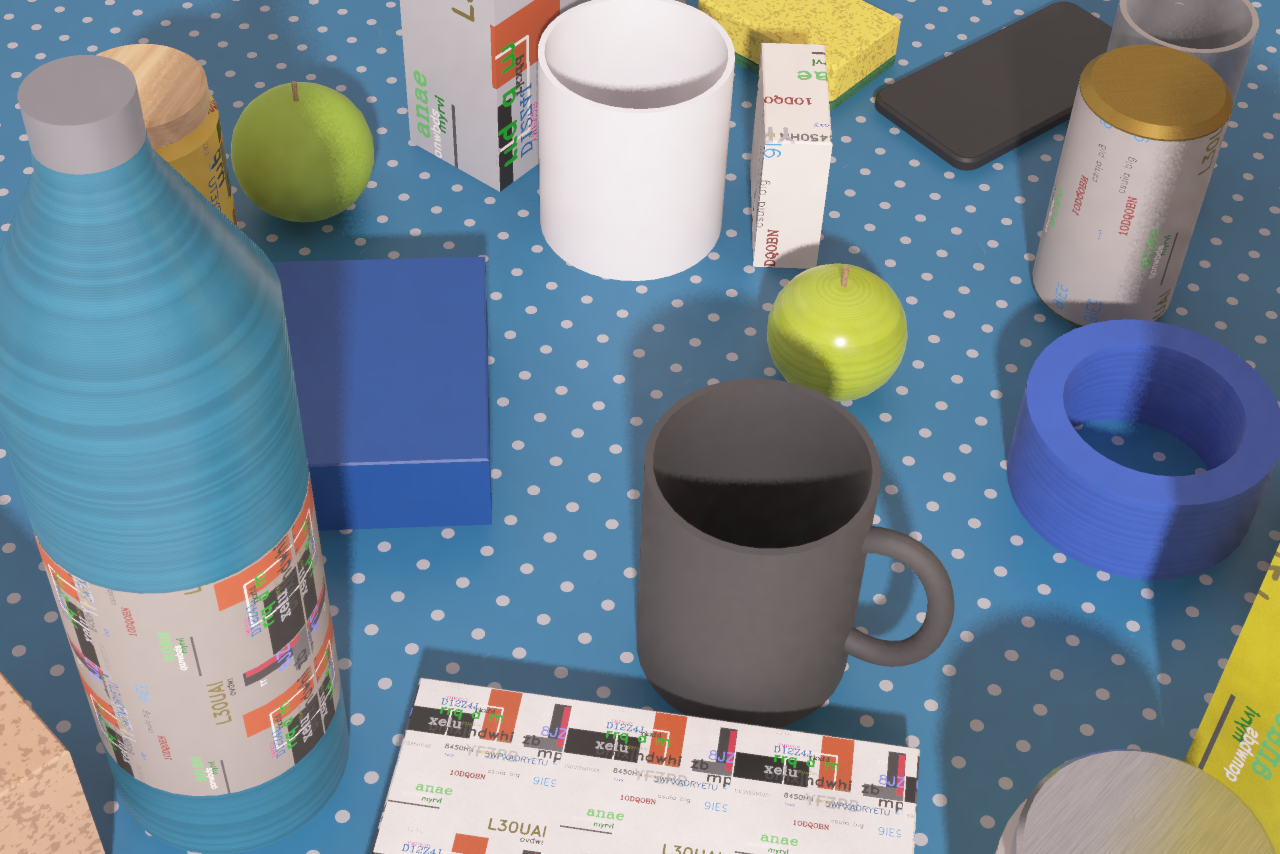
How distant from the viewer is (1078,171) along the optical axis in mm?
833

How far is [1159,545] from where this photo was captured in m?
0.769

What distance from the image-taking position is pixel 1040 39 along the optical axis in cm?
103.0

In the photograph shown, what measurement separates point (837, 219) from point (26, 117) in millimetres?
521

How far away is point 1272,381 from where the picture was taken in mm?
867

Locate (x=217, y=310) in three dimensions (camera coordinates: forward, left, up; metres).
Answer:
(0.522, 0.117, 0.032)

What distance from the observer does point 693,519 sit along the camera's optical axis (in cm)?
75.4

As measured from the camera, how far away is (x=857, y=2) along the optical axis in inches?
39.80

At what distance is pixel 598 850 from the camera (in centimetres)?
66.5

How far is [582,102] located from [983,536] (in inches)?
10.15

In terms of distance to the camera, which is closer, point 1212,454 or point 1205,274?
point 1212,454

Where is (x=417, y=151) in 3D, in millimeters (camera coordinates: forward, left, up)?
(962, 114, 141)

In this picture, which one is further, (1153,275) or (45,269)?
(1153,275)

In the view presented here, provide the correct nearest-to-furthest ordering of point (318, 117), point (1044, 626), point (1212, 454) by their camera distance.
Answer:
point (1044, 626) → point (1212, 454) → point (318, 117)

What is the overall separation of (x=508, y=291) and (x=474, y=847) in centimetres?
31.3

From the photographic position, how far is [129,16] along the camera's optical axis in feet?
3.392

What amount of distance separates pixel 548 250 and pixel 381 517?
189mm
